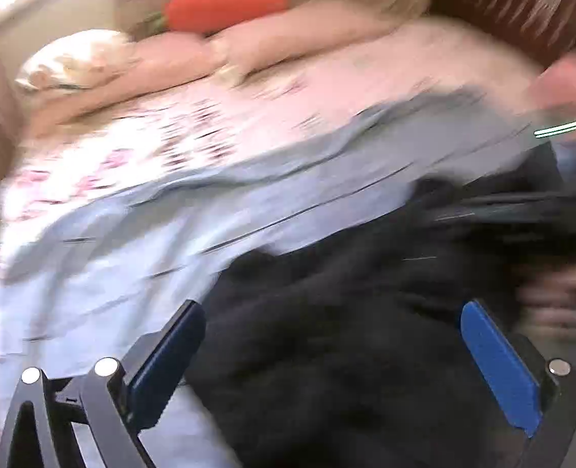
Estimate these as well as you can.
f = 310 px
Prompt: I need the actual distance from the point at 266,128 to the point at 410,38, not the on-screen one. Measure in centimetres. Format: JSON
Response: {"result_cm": 81.4}

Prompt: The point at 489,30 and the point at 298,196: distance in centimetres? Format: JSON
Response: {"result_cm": 139.0}

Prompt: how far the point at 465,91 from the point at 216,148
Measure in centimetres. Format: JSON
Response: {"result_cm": 68.4}

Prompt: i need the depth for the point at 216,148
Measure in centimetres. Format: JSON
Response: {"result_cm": 61.4}

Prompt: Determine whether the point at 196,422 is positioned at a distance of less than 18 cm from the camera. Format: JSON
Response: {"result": false}

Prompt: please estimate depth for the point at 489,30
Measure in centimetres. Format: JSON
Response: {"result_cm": 103.5}

